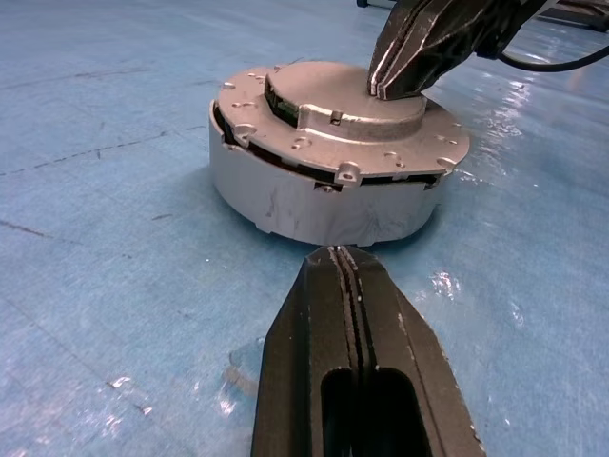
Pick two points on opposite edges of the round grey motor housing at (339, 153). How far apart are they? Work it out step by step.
Actual size ≈ 8.8 cm
Opposite edges: (209, 150), (463, 156)
Apparent size = √((463 − 209)² + (156 − 150)²) = 254 px
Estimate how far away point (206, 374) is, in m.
0.094
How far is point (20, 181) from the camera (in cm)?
14.0
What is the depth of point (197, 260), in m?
0.123
